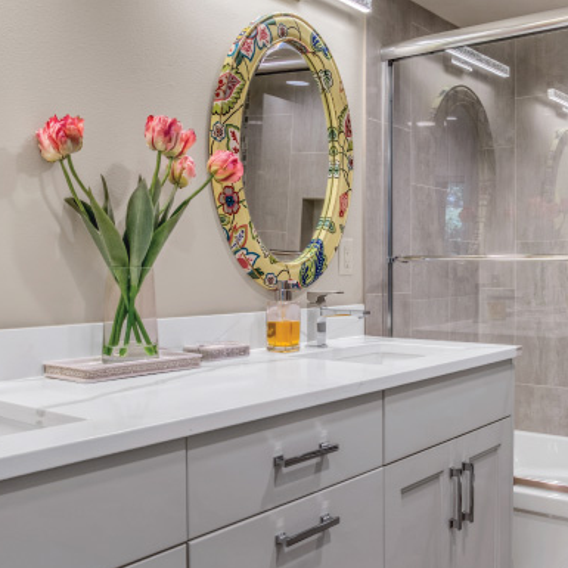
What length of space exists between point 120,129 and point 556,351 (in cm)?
174

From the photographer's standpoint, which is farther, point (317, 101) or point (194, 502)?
point (317, 101)

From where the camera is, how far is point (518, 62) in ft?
8.22

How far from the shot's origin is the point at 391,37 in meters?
2.71

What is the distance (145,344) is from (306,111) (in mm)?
1000

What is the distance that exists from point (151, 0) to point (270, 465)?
1.20 m

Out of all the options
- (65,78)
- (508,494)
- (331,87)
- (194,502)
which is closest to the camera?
(194,502)

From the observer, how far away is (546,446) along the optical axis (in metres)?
2.72

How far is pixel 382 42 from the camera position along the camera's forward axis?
2.67 meters

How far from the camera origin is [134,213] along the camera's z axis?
171 centimetres

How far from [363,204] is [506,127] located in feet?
1.93

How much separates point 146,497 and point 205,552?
0.15 m

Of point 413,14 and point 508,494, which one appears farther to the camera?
point 413,14

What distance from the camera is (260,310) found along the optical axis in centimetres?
215

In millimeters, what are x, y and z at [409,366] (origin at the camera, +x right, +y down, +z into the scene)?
(275, 181, 1633)

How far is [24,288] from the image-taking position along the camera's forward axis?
5.28 feet

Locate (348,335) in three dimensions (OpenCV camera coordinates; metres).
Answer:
(0.21, 0.17, 2.45)

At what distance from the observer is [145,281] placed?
1681 mm

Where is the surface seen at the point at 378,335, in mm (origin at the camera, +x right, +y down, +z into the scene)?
(331, 180, 2610)

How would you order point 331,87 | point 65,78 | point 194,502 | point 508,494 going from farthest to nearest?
1. point 331,87
2. point 508,494
3. point 65,78
4. point 194,502

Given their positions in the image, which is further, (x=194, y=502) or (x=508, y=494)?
(x=508, y=494)

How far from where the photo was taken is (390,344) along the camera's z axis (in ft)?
7.49

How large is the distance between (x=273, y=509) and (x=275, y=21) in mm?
1455
